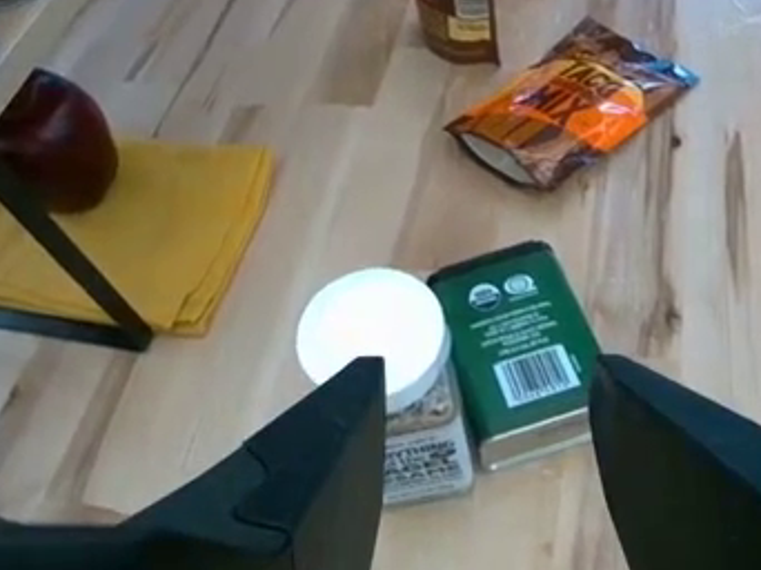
Q: Determine whether a 40mm forward translation of the gripper leaves the fingertips short of the point level with the white-lidded jar at (x=372, y=317). Yes or no?
A: Yes
Q: Going by the picture alone, is the green rectangular tin at (x=526, y=346) up or down from the yellow cloth at (x=165, y=234)? One word.
A: Down
Q: Which direction, right or left, gets the orange-brown foil packet at (x=586, y=99) over to the yellow cloth at (x=165, y=234)?
A: Left
Q: To keep away from the green rectangular tin at (x=526, y=346), should the gripper head left or head right?
A: Left
Q: In the photo, do the fingertips sit to the right or to the left of the white-lidded jar at (x=372, y=317)?
A: Right
Q: Does the green rectangular tin at (x=526, y=346) need to move down or up in the image so that it reaches the orange-brown foil packet at (x=586, y=99)?
A: Up
Q: Direction in the image for moving the white-lidded jar at (x=372, y=317) to the orange-brown foil packet at (x=586, y=99)? Answer up or down.
A: Up
